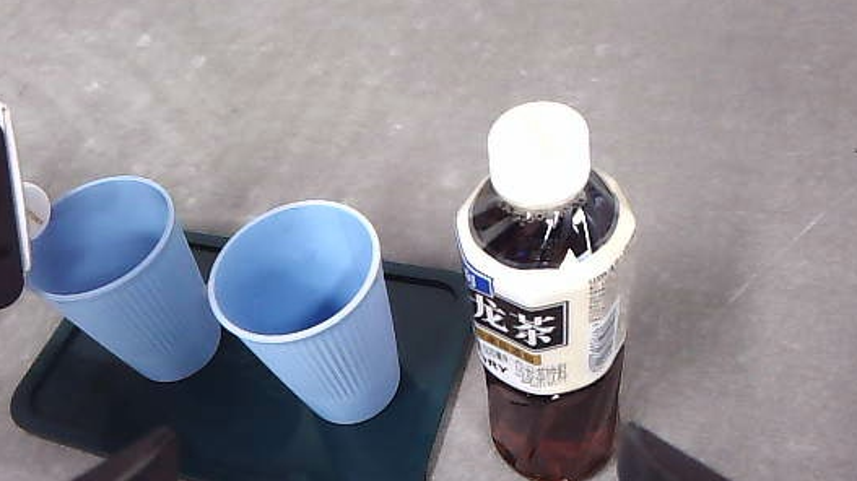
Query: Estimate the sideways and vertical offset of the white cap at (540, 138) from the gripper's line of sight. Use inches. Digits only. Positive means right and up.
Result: [+1.7, +1.2]
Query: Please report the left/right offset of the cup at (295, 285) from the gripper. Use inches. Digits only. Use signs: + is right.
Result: -2.2
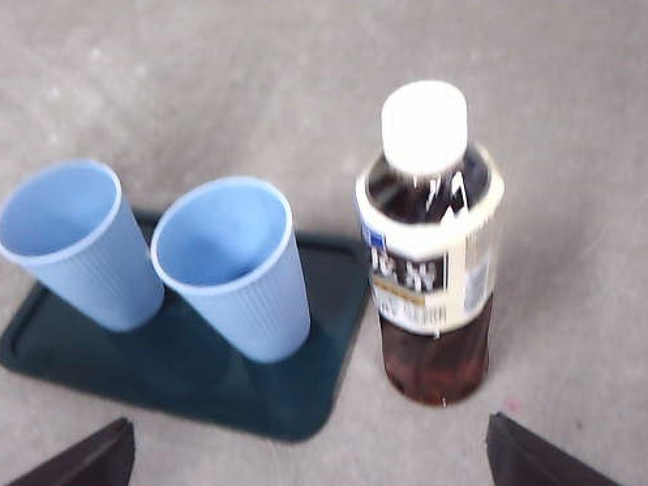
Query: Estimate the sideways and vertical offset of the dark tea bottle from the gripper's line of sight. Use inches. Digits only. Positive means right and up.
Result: [+1.7, +1.0]
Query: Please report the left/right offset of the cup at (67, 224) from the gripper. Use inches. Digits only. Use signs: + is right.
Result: -6.8
